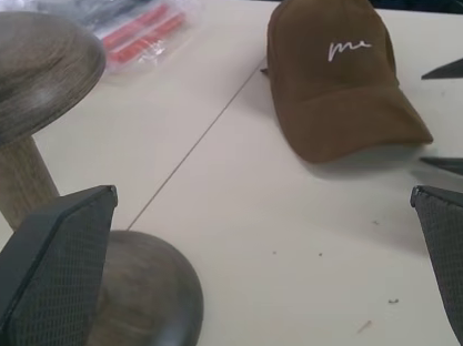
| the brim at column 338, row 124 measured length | 12.4 centimetres |
